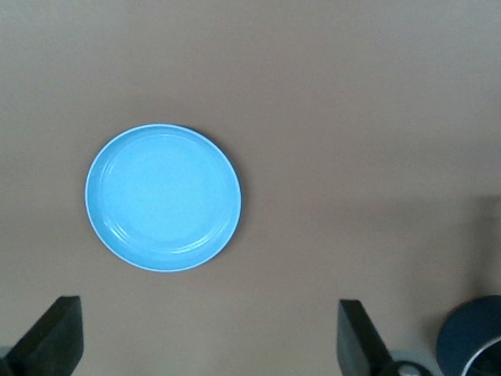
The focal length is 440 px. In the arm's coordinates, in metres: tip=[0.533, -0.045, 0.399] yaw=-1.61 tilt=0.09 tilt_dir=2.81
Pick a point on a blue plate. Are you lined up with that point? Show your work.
Blue plate: pixel (162, 199)
Spot straight below the gripper: (239, 134)
Offset right in the image ~ -0.102 m
Offset up in the image ~ -0.085 m
Image right, in the arm's axes = (cos(yaw), sin(yaw)) = (cos(-1.61), sin(-1.61)) = (-0.039, -0.999)
Image up, in the arm's axes = (-sin(yaw), cos(yaw)) = (0.999, -0.039)
Move = offset right * image right + offset up * image up = -0.102 * (-0.039, -0.999) + (-0.085) * (0.999, -0.039) = (-0.081, 0.105) m
Goal = tip + move = (0.533, -0.045) + (-0.081, 0.105) = (0.452, 0.060) m
Length of the move = sqrt((-0.081)**2 + 0.105**2) = 0.133 m
Lined up (within 0.02 m)? 0.133 >= 0.02, so no
